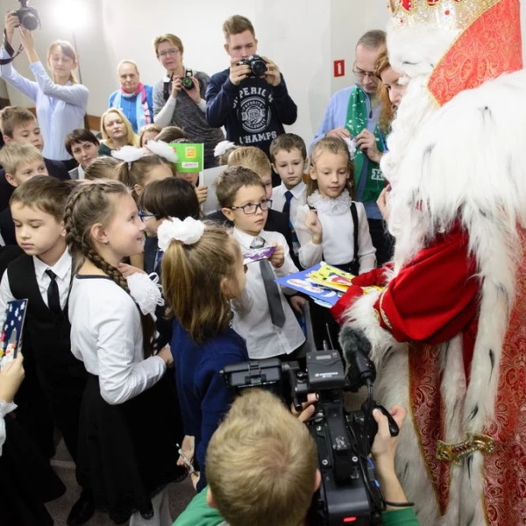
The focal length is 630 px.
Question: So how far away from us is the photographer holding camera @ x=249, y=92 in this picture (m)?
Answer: 3.640 m

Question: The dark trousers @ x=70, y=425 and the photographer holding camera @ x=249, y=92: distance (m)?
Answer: 2.103 m

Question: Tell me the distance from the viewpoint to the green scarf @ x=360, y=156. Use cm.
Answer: 324.7 cm

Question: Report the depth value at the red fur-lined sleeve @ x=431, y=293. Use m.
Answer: 1.726 m

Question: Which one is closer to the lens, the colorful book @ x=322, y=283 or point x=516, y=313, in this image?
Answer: point x=516, y=313

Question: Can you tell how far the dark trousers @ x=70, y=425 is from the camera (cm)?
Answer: 241.3 cm

